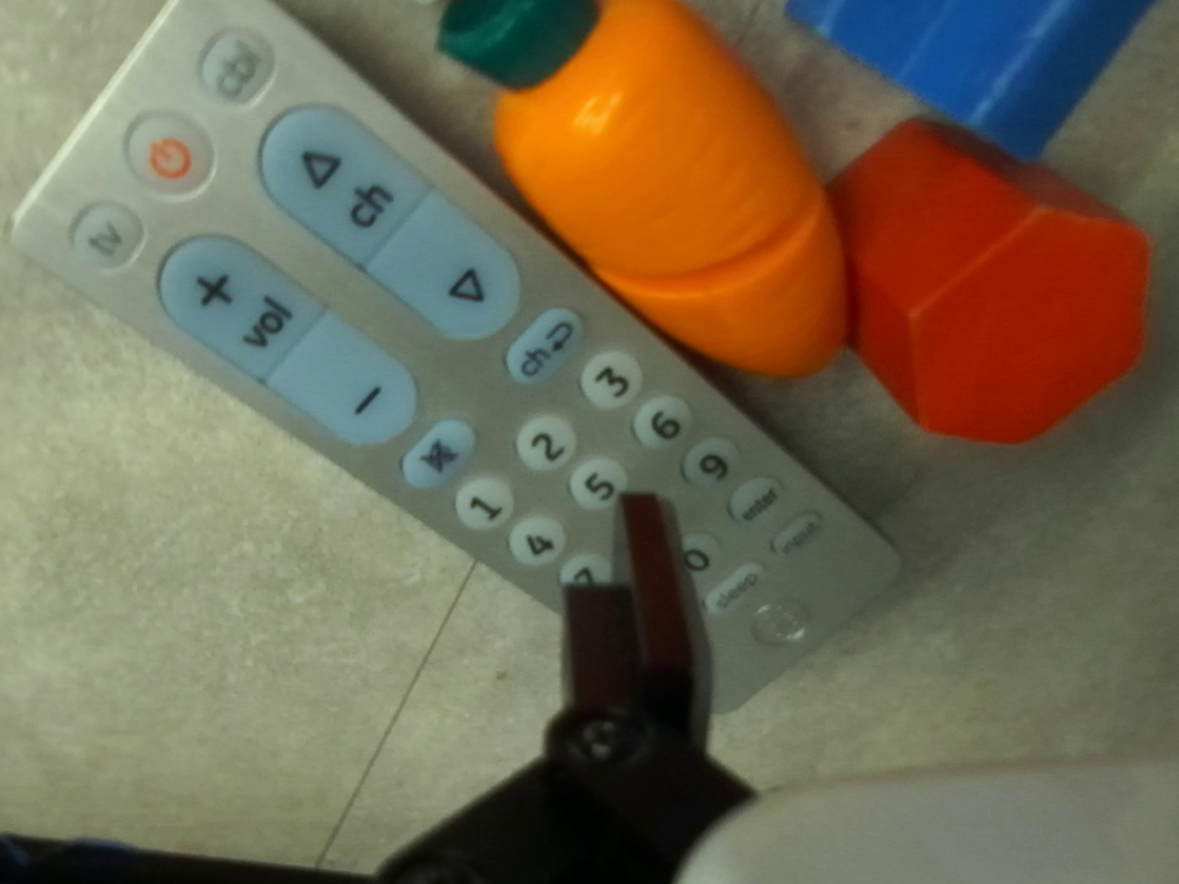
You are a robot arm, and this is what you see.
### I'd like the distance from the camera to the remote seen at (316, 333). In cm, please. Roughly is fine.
16 centimeters.

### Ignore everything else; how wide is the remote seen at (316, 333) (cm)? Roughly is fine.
5 centimeters.

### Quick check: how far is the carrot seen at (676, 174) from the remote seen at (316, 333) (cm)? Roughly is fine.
6 centimeters.

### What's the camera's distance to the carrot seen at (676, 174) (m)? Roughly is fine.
0.15 meters.

